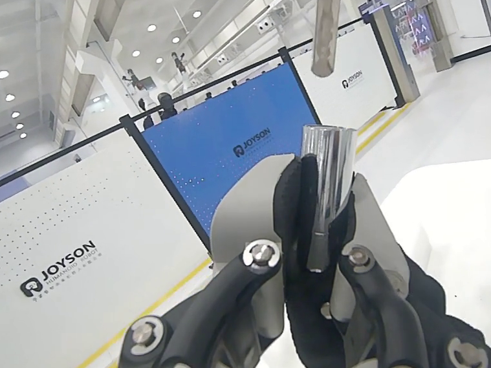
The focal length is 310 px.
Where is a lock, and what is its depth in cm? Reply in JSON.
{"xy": [327, 160], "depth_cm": 10.4}
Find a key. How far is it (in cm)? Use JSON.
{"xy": [324, 24], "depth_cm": 9.6}
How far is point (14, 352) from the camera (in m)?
1.683
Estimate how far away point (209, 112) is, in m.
2.389
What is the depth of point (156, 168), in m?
2.206
